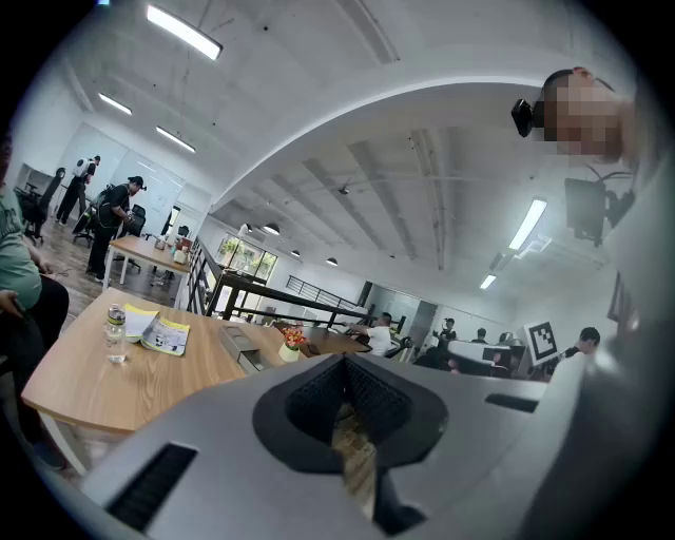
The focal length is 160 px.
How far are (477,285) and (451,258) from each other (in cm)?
163.5

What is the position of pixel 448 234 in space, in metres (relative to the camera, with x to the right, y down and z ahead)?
(2.625, -0.903, 3.357)

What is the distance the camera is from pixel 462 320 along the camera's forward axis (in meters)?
4.44

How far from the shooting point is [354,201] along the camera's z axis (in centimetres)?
392.3

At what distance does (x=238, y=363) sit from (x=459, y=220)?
13.078 feet

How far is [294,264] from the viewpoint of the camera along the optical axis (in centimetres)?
706.9

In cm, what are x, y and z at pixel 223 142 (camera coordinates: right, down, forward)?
(-287.3, -319.7, 276.2)

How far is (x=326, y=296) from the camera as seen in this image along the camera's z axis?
21.634 ft

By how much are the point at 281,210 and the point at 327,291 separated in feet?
12.01

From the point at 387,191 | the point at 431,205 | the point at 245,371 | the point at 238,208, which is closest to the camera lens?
the point at 245,371

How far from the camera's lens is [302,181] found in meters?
3.80

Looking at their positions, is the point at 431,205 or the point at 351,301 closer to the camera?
the point at 431,205

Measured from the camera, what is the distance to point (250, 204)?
5.50m

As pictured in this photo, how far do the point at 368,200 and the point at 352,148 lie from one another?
4.866ft

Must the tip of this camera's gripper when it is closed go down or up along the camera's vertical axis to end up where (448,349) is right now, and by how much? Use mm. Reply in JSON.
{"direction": "down", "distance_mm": 70}

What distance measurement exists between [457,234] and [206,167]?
22.356 ft

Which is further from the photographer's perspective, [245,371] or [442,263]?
[442,263]

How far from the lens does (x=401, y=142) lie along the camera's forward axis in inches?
75.02

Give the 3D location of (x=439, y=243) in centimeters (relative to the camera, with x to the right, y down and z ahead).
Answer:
(259.6, -75.7, 373.6)

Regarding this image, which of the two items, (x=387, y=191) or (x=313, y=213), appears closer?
(x=387, y=191)

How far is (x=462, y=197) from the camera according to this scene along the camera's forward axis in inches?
88.67

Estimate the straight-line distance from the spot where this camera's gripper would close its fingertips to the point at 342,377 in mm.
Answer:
23

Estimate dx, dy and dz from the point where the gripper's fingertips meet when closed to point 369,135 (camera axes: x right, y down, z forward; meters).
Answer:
(0.171, -0.869, 0.662)

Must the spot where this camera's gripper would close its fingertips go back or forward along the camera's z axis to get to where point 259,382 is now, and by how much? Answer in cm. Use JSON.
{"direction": "back", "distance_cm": 4.3}

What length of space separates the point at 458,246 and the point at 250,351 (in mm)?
4719

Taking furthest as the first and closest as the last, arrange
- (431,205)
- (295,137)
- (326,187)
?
(326,187) → (431,205) → (295,137)

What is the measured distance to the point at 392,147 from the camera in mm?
2044
